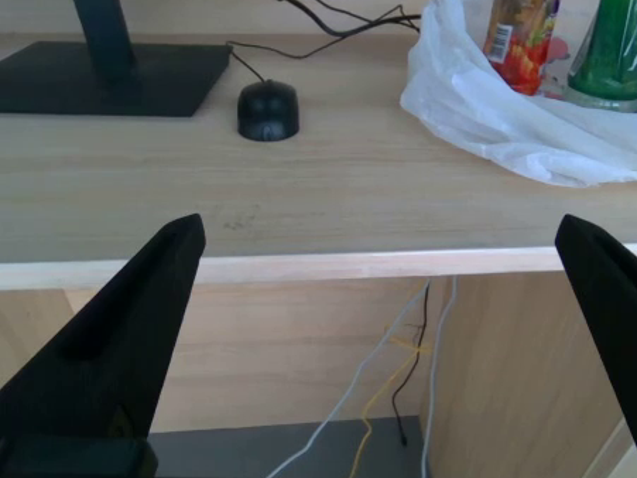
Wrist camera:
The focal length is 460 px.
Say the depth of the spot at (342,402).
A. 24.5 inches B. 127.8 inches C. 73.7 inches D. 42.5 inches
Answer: D
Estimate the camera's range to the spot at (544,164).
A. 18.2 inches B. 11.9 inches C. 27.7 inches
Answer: B
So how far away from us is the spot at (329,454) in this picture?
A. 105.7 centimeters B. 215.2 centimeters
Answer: A
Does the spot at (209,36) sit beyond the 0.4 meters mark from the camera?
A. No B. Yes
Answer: B
